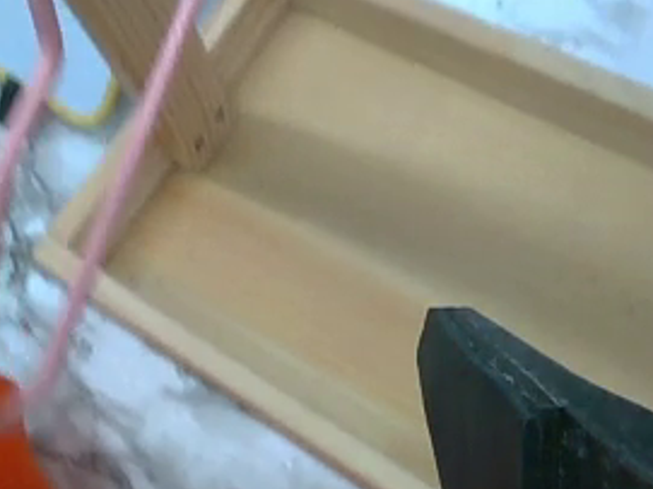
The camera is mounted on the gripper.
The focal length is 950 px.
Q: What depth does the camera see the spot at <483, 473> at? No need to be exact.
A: approximately 12 centimeters
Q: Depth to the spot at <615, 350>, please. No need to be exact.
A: approximately 49 centimeters
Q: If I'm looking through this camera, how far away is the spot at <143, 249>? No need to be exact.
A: approximately 55 centimeters
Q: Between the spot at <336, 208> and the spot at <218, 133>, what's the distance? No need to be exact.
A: approximately 8 centimeters
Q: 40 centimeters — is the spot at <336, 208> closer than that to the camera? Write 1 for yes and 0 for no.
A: 0
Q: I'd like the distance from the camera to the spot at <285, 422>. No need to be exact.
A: approximately 45 centimeters
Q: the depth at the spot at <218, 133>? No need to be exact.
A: approximately 55 centimeters
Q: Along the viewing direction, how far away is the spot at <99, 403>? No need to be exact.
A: approximately 52 centimeters
